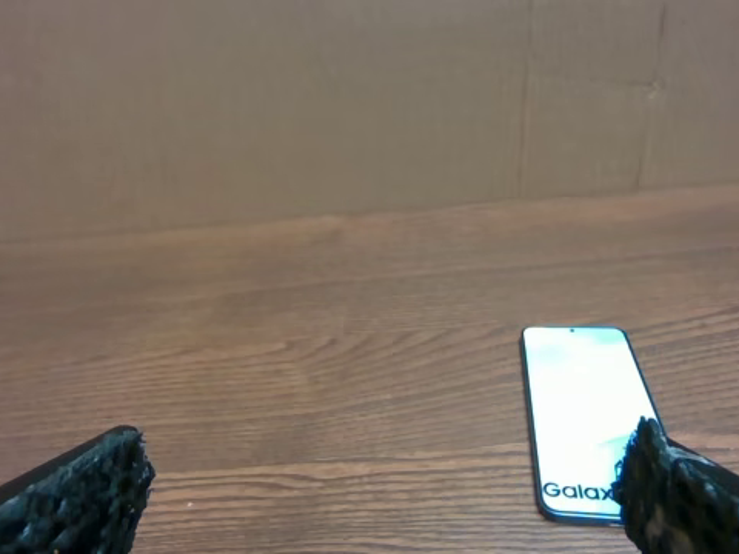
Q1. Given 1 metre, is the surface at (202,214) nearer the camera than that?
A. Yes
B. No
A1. A.

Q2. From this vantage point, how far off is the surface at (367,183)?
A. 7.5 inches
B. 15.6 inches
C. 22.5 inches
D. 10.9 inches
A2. C.

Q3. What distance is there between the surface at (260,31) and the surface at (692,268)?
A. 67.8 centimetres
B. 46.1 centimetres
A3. B.

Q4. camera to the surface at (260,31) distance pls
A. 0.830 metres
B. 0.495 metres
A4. B.

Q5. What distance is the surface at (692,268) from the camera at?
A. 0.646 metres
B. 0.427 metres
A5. B.

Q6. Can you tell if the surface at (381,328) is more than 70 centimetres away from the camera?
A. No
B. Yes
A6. A.

